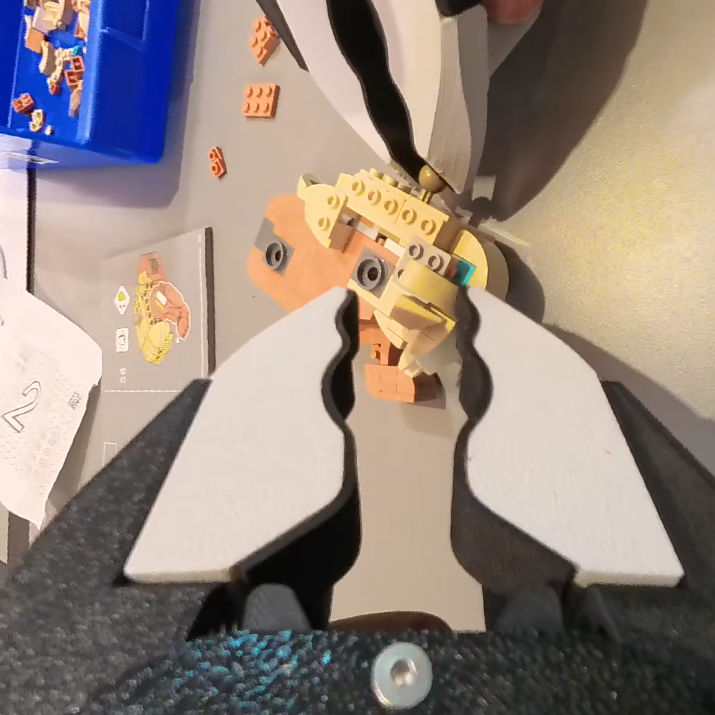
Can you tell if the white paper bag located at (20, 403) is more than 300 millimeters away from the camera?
yep
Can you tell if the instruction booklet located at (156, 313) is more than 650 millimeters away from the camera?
nope
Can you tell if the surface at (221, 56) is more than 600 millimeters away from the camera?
nope
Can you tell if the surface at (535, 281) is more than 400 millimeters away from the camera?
nope
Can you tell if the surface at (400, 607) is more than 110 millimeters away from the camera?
yep
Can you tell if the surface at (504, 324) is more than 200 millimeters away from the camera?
nope
